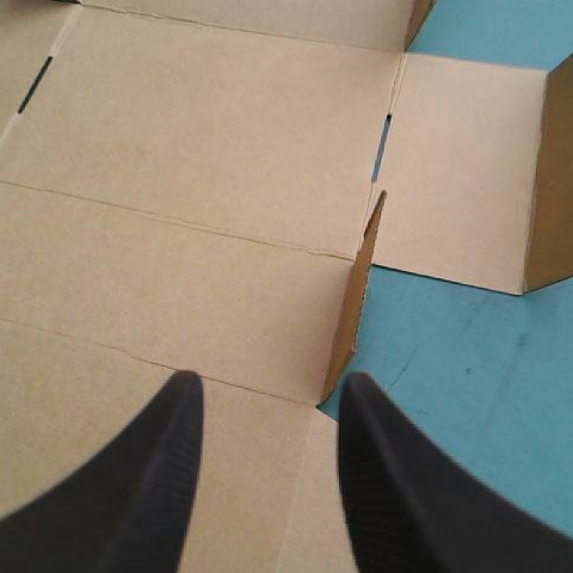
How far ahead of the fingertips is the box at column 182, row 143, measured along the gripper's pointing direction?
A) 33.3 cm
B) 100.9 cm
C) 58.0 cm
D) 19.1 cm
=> A
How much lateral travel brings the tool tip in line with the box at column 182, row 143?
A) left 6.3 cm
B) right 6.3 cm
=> A
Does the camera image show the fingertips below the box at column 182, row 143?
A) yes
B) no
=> A
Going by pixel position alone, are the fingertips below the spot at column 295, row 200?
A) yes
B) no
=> A
